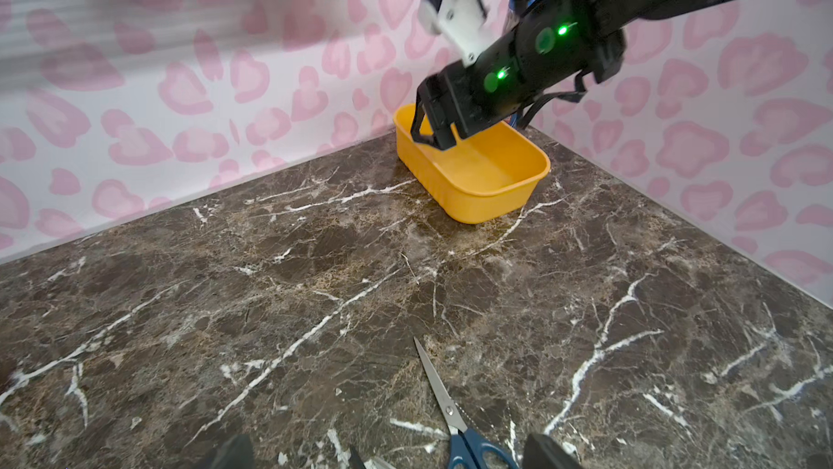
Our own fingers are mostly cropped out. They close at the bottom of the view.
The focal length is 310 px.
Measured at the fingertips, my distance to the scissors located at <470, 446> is 8.5 inches.
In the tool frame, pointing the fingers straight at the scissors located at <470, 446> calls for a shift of 3.0 inches to the right and 6.5 inches down.
